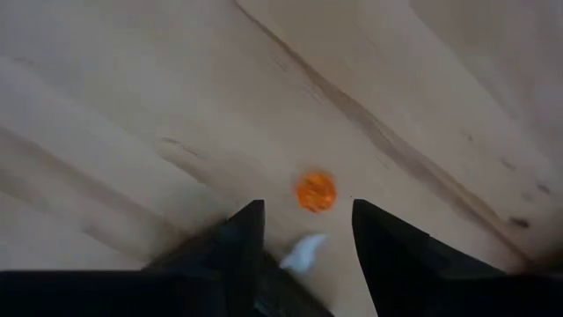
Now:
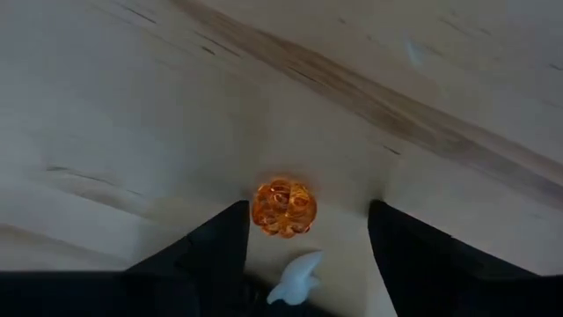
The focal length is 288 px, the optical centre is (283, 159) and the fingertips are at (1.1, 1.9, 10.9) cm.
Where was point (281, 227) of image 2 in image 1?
[312, 203]
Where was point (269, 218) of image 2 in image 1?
[303, 197]
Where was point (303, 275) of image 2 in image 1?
[309, 250]
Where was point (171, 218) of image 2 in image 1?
[228, 191]
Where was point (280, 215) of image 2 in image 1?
[311, 195]
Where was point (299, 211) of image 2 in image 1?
[324, 194]
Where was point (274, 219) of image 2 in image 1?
[309, 197]
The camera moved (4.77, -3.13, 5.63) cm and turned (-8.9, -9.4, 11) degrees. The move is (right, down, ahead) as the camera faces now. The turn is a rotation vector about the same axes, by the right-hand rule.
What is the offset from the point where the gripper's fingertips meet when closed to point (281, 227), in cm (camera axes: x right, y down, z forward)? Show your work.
Match in image 1: (312, 203)
Lens distortion: small
With the camera's turn undone = (312, 203) rotated by (8.9, 9.4, -11) degrees = (364, 148)
Parallax in x = 364 - 281 = 83 px
Pixels from centre = 364 - 283 = 81 px
Depth = (focal length * move right - pixels from centre * move ahead) / parallax = (288 * 4.77 - 81 * 5.63) / 83 = (1373.76 - 456.03) / 83 = 917.73 / 83 = 11.1 cm
Right of the camera = (x - centre x) * depth / focal length = (281 - 283) * 11.1 / 288 = -0.1 cm
Down from the camera = (y - centre y) * depth / focal length = (227 - 159) * 11.1 / 288 = 2.6 cm
From the fingertips = (right, down, depth) - fingertips = (-0.1, 2.6, 11.1) - (1.1, 1.9, 10.9) = (-1.2, 0.7, 0.2) cm
Between the fingers? yes
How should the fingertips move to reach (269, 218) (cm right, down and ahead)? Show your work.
Match in image 1: (303, 197)
Lens distortion: small
With the camera's turn undone = (303, 197) rotated by (8.9, 9.4, -11) degrees = (354, 143)
Parallax in x = 354 - 269 = 85 px
Pixels from centre = 354 - 283 = 71 px
Depth = (focal length * move right - pixels from centre * move ahead) / parallax = (288 * 4.77 - 71 * 5.63) / 85 = (1373.76 - 399.73) / 85 = 974.03 / 85 = 11.5 cm
Right of the camera = (x - centre x) * depth / focal length = (269 - 283) * 11.5 / 288 = -0.6 cm
Down from the camera = (y - centre y) * depth / focal length = (218 - 159) * 11.5 / 288 = 2.4 cm
From the fingertips = (right, down, depth) - fingertips = (-0.6, 2.4, 11.5) - (1.1, 1.9, 10.9) = (-1.7, 0.5, 0.6) cm
Between the fingers? yes
